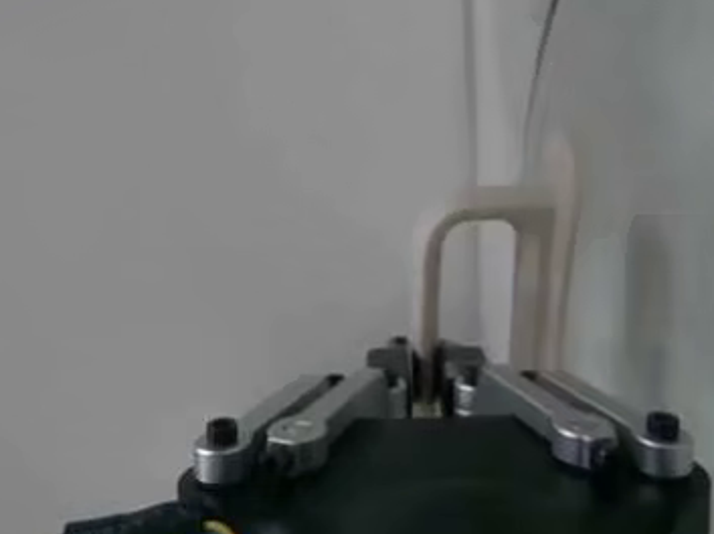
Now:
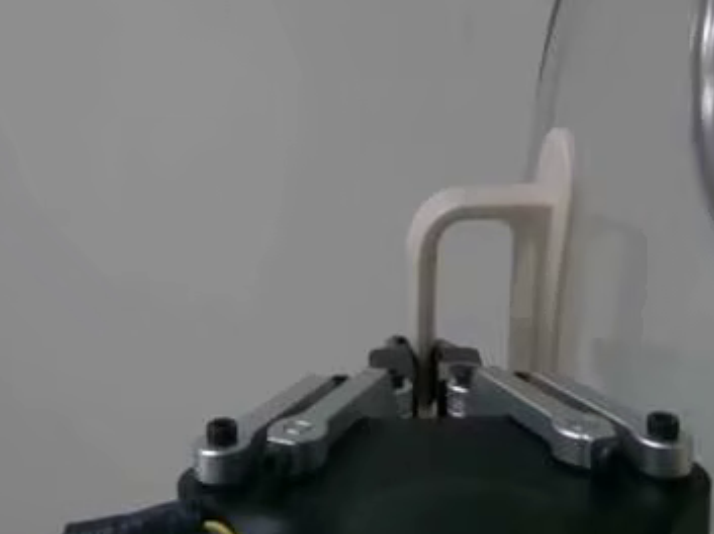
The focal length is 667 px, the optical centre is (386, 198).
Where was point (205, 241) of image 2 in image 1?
out of view
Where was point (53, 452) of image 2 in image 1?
out of view
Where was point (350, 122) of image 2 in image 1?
out of view
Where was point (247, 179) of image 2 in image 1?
out of view
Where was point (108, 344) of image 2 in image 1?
out of view
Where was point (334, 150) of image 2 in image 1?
out of view
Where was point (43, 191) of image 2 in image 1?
out of view
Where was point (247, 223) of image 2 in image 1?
out of view
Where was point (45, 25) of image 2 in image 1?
out of view
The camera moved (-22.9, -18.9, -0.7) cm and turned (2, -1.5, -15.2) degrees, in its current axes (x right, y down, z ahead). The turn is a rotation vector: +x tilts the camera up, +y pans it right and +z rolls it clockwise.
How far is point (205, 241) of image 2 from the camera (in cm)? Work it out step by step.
Match in image 1: out of view, so can't triangulate
Depth by eye ≈ 59.0 cm
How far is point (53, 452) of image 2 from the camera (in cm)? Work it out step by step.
Match in image 1: out of view, so can't triangulate
Depth by eye ≈ 64.7 cm
